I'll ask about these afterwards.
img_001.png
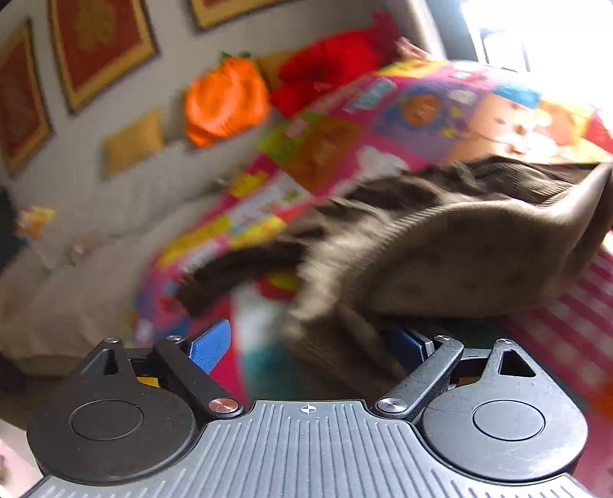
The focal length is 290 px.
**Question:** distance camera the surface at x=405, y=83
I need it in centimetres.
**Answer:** Approximately 55.2 centimeters.

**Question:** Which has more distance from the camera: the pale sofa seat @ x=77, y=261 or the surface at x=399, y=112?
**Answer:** The pale sofa seat @ x=77, y=261 is deeper.

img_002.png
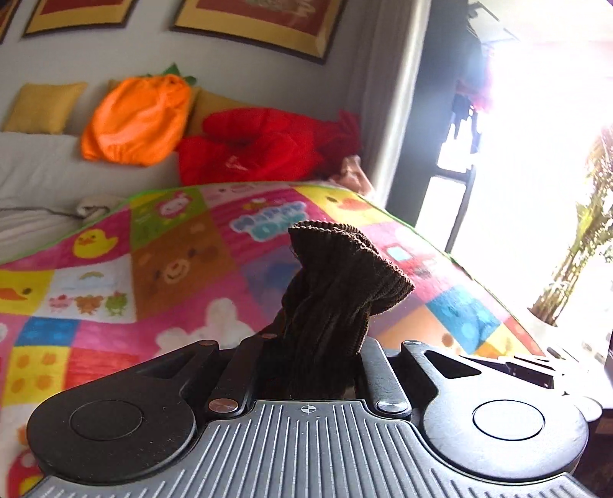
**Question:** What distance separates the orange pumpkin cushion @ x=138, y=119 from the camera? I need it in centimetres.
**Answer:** I'd say 76.6 centimeters.

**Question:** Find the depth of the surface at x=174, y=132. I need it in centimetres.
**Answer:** Maybe 82.3 centimeters.

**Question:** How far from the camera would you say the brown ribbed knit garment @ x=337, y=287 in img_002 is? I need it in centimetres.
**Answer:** Looks like 8.9 centimeters.

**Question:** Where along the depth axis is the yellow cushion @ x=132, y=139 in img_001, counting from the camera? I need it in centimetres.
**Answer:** That's 116.0 centimeters.

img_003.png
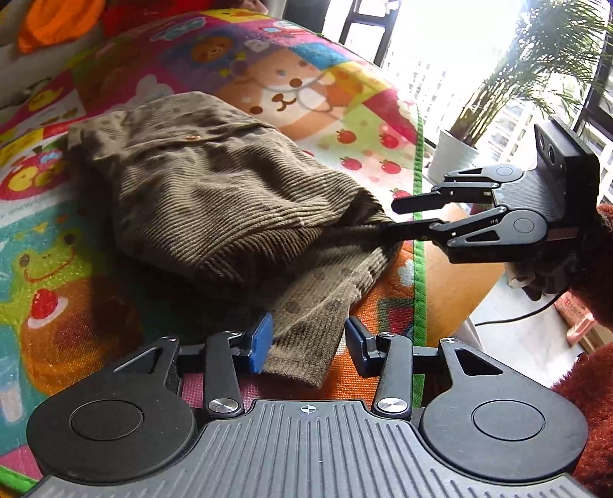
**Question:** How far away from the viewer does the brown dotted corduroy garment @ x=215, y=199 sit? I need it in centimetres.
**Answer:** Depth: 17.3 centimeters.

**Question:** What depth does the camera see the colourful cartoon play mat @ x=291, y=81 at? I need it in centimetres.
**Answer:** The camera is 43.4 centimeters from the colourful cartoon play mat @ x=291, y=81.

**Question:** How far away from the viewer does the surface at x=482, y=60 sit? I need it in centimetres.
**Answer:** Its depth is about 159.3 centimeters.

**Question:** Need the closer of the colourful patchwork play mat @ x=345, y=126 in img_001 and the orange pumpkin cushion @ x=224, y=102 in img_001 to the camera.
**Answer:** The colourful patchwork play mat is closer to the camera.

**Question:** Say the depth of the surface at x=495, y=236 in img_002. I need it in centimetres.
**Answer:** It's roughly 217.8 centimeters from the lens.

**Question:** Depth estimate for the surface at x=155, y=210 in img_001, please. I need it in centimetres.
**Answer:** 115.9 centimeters, roughly.

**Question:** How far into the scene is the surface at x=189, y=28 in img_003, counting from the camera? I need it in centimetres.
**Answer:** Roughly 46.7 centimeters.

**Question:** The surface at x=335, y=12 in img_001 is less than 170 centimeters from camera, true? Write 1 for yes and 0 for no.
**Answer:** 1

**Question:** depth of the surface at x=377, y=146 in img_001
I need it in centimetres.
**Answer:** Close to 54.8 centimeters.

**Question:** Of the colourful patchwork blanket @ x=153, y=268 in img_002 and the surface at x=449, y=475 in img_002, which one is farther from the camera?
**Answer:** The colourful patchwork blanket @ x=153, y=268 in img_002 is further away.

